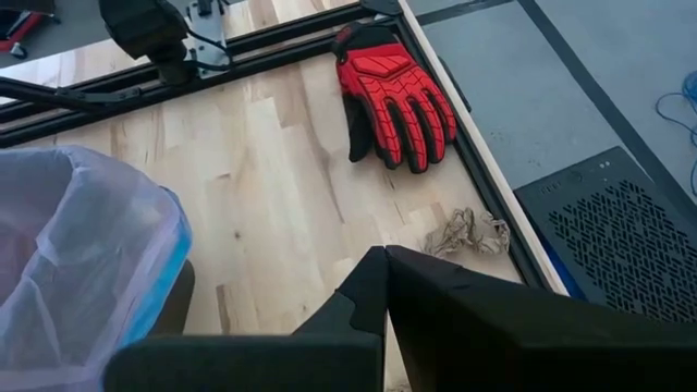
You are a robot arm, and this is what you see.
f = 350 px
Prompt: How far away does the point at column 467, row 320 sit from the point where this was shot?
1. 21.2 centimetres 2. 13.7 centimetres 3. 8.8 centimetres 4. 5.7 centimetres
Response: 4. 5.7 centimetres

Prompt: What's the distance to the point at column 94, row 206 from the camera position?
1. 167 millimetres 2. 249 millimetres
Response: 2. 249 millimetres

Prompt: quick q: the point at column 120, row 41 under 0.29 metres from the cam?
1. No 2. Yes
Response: 1. No

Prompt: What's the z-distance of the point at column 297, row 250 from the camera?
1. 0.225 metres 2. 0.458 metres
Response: 2. 0.458 metres

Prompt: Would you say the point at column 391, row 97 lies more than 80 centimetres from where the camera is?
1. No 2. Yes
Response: 1. No

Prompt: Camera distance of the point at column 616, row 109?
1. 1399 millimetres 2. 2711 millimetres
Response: 1. 1399 millimetres

